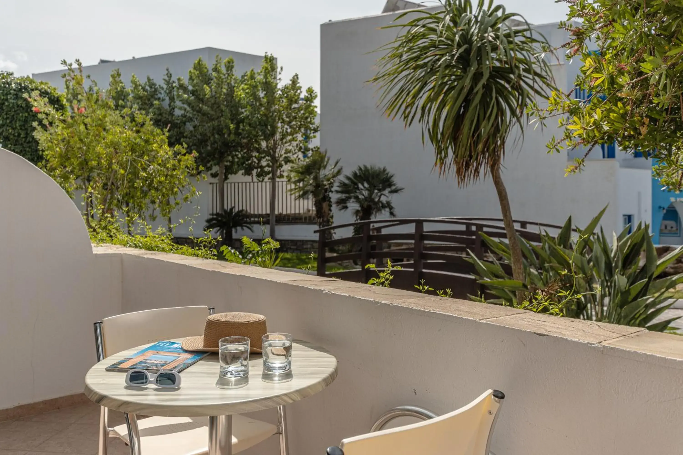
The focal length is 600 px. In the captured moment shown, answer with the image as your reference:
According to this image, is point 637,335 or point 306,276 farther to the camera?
point 306,276

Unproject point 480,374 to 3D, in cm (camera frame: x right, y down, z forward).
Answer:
(42, 44, 182)

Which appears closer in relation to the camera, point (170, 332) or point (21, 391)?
point (170, 332)

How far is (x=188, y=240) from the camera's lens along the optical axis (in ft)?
60.3

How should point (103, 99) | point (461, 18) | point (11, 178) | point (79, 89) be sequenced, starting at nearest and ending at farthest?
1. point (11, 178)
2. point (461, 18)
3. point (79, 89)
4. point (103, 99)

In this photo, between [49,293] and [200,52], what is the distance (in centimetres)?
1779

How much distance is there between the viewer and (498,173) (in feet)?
14.5

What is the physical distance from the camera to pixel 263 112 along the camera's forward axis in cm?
1897

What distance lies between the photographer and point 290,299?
2623 millimetres

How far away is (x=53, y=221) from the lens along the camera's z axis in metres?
3.76

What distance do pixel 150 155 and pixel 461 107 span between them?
4.35 m

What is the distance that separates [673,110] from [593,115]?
317 mm

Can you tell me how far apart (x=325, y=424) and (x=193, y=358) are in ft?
2.17

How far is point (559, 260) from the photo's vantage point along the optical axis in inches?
139

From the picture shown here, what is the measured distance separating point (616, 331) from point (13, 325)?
3.36 m

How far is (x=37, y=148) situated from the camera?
58.5 ft

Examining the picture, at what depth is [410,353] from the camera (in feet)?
6.72

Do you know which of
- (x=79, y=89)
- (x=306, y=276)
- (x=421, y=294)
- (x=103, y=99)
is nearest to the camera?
(x=421, y=294)

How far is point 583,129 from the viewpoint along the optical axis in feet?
8.45

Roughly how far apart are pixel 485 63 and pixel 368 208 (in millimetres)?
10693

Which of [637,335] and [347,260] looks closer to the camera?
[637,335]

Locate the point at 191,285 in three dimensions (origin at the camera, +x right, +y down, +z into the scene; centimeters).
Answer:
(-84, 33, 336)

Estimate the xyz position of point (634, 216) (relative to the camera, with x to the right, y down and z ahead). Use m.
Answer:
(6.83, -0.25, 13.98)
